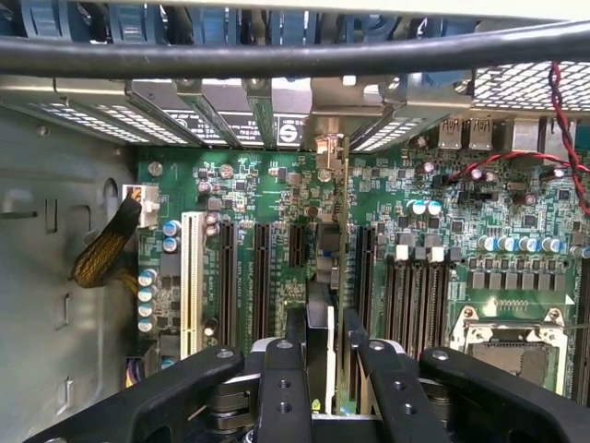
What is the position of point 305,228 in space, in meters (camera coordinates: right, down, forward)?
(0.007, 0.002, 0.215)

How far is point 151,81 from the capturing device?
0.104 metres

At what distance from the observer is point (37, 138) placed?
0.450ft

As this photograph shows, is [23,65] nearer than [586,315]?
Yes

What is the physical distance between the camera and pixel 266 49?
73mm

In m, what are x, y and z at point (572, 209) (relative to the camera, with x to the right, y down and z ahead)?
(0.173, -0.010, 0.223)

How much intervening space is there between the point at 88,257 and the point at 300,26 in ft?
0.401

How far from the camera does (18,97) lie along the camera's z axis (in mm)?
108

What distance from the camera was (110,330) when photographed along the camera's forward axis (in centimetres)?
20.1

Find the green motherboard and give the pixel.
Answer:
[240, 195]

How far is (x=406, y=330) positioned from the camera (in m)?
0.222

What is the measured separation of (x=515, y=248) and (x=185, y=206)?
203mm

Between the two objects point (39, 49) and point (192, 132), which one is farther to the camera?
point (192, 132)

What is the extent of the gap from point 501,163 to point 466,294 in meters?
0.083

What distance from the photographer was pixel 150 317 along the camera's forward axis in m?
0.215

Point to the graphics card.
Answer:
(324, 267)

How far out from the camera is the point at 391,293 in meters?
0.220

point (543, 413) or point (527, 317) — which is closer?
point (543, 413)

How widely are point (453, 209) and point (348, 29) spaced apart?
15.8 cm
